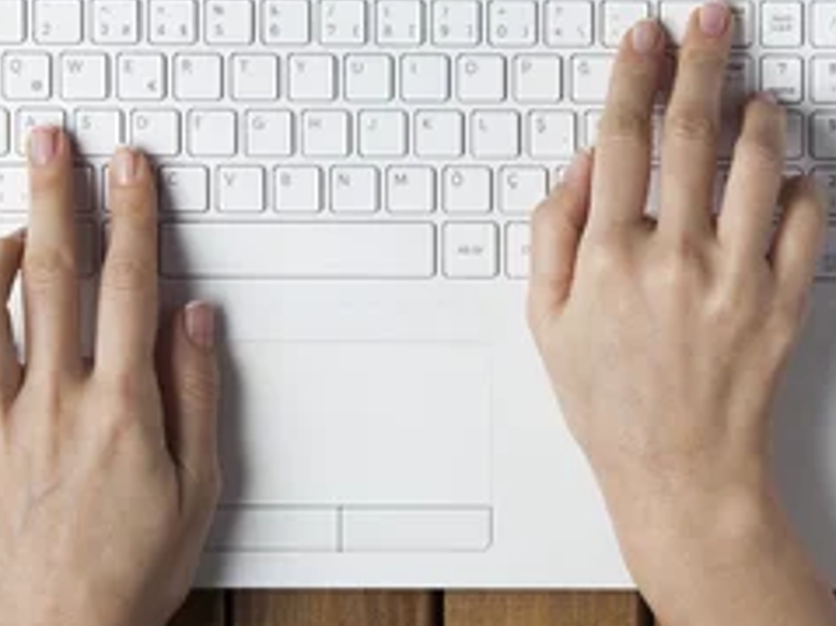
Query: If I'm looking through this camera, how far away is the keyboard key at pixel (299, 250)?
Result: roughly 61 cm
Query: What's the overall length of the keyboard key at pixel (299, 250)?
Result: roughly 9 cm
